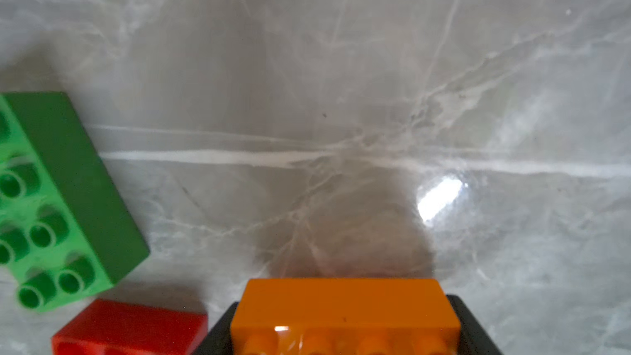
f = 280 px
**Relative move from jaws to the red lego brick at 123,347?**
3.0 inches left, 0.5 inches down, 0.1 inches back

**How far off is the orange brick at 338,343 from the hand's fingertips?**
0.7 inches

